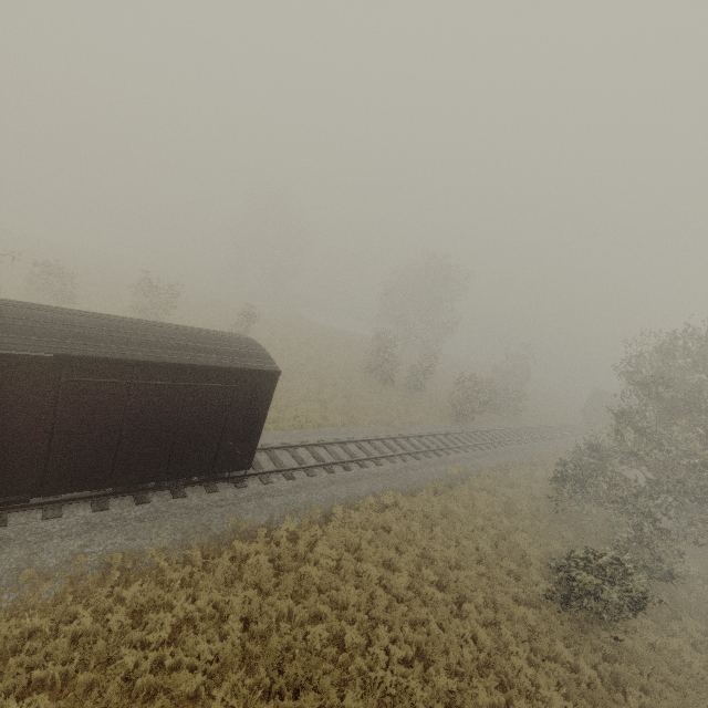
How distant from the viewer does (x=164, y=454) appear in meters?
9.81

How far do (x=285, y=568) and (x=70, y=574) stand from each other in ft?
17.5

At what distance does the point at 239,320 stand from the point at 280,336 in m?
7.91

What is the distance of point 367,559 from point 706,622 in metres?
14.5

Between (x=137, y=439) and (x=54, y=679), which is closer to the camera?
(x=54, y=679)

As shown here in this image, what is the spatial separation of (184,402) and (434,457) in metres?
15.2

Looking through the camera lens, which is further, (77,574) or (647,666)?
(647,666)

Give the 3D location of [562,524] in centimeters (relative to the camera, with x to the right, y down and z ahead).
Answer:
(1110, 910, 1884)

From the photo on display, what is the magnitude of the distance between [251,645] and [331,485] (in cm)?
678

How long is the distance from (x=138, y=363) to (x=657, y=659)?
19.0 m

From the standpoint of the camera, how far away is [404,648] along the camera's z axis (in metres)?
9.52

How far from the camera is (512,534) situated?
619 inches

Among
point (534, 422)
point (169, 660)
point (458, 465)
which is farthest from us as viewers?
point (534, 422)

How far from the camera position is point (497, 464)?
23.6m

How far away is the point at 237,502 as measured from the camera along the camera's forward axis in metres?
12.1

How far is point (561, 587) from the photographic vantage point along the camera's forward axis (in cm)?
1343

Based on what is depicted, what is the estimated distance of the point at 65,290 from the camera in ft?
78.5

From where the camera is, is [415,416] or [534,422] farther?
[534,422]

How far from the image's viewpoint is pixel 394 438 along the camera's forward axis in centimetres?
2100

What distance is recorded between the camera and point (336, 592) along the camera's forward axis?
10641 mm

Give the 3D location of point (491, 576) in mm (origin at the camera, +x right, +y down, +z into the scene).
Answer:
(5179, 8383, 13312)

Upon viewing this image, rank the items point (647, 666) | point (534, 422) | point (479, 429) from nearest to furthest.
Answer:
point (647, 666), point (479, 429), point (534, 422)

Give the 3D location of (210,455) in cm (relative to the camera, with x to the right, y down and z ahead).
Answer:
(-435, 308, 1076)
